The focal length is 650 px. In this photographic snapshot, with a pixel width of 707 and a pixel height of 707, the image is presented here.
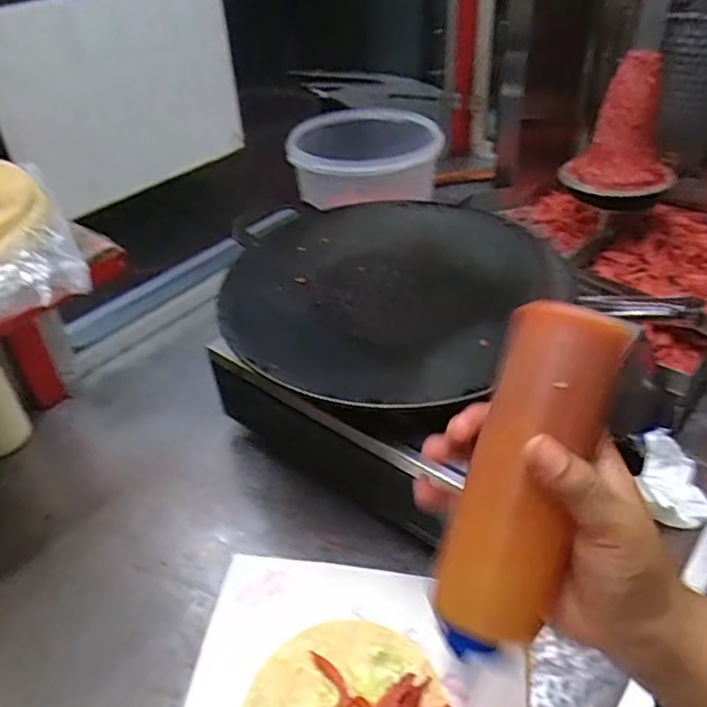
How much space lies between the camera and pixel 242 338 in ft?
1.877

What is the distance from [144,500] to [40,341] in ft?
0.798

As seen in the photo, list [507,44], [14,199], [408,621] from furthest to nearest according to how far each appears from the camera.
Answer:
[507,44] → [408,621] → [14,199]

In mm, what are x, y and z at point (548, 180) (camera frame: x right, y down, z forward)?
(318, -281, 1054)

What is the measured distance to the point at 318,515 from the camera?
0.620m

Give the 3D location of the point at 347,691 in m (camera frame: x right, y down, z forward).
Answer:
(-0.005, 0.253, 0.484)

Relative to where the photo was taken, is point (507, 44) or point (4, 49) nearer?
point (4, 49)

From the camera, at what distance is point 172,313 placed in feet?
2.844

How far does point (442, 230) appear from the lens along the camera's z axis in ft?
2.313

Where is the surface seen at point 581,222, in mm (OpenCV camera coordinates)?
(340, -195, 966)

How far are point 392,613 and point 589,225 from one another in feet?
2.124

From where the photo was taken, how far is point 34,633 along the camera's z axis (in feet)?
1.810

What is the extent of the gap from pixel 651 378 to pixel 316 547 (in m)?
0.370

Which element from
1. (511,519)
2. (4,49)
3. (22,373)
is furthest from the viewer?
(22,373)

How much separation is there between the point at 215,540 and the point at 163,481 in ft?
0.333

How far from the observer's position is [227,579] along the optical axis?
0.565 metres

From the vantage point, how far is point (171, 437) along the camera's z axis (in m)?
0.721

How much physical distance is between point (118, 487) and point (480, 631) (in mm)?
458

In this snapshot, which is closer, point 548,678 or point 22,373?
point 548,678

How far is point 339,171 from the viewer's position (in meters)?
0.828

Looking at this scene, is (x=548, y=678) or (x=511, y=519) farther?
(x=548, y=678)

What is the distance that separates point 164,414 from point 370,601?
1.106 feet

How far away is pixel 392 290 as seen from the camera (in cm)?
66.4
